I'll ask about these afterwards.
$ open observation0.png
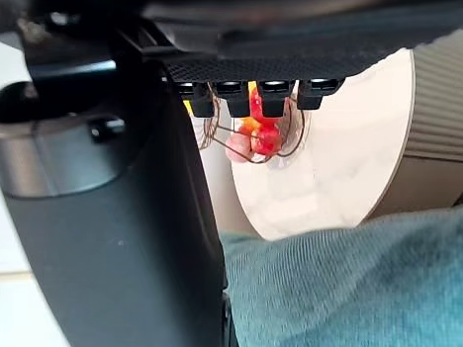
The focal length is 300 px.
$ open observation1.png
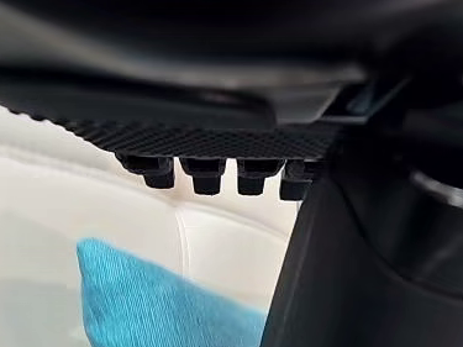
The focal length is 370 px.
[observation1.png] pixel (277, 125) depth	6 centimeters
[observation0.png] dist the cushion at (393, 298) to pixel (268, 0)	15 centimeters
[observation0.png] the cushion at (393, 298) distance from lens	14 centimeters
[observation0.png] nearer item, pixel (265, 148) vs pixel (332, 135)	pixel (332, 135)
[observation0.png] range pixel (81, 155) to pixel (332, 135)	56 centimeters
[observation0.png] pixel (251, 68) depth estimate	8 centimeters
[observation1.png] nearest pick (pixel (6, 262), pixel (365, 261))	pixel (365, 261)
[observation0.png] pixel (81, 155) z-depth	5 centimeters
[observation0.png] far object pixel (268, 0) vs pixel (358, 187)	pixel (358, 187)
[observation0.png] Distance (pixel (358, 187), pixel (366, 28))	49 centimeters
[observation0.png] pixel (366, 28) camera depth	5 centimeters
